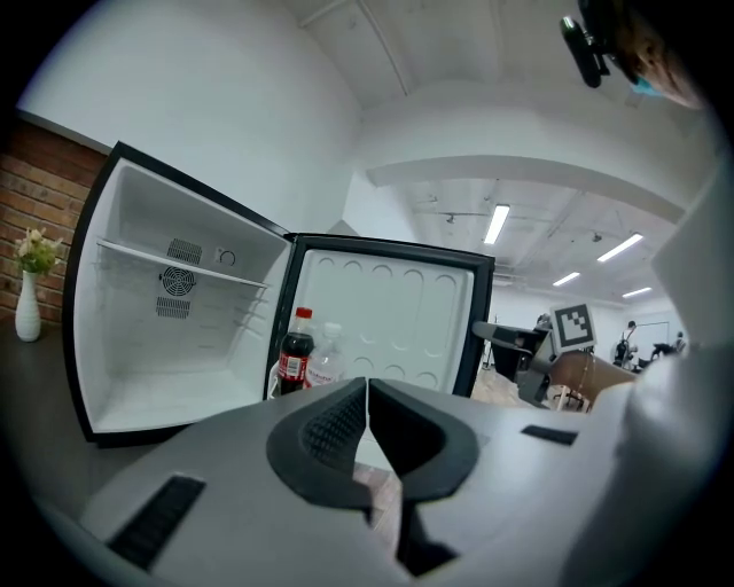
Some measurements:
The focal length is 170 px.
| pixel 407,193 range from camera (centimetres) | 253.8 |
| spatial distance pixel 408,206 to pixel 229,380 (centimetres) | 312.9 |
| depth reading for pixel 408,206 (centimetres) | 274.5 |
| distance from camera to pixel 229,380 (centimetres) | 39.6 |
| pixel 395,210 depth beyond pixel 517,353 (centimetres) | 199.5 |
